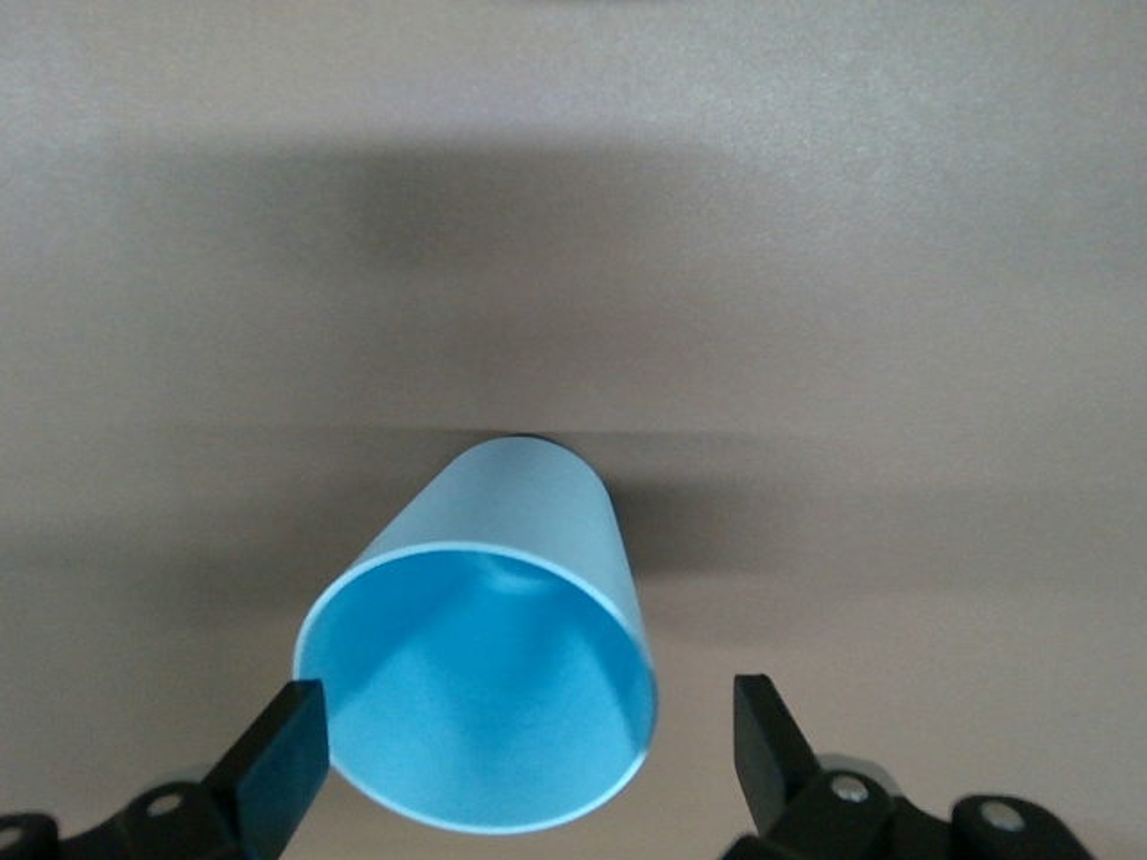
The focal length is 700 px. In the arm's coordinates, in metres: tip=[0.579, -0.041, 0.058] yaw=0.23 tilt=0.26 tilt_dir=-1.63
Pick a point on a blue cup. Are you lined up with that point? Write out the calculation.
Blue cup: pixel (475, 649)
Where the gripper would land: (556, 547)
Offset right in the picture ≈ -0.022 m
Offset up in the picture ≈ -0.018 m
Picture right, in the arm's axes = (cos(yaw), sin(yaw)) = (cos(0.23), sin(0.23)) = (0.974, 0.228)
Picture up, in the arm's axes = (-sin(yaw), cos(yaw)) = (-0.228, 0.974)
Move = offset right × picture right + offset up × picture up = -0.022 × (0.974, 0.228) + (-0.018) × (-0.228, 0.974) = (-0.017, -0.023) m
New position = tip + move = (0.579, -0.041) + (-0.017, -0.023) = (0.562, -0.064) m
Distance to move = √((-0.017)² + (-0.023)²) = 0.029 m
Lined up (within 0.02 m)? 0.029 ≥ 0.02, so no
